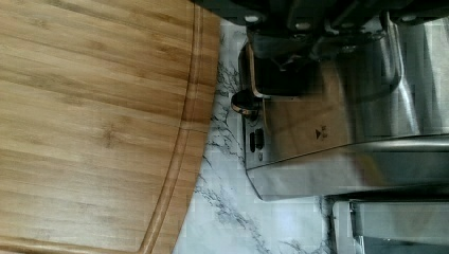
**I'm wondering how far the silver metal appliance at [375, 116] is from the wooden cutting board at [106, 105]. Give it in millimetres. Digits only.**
207

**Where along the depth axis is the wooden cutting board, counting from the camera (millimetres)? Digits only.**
271

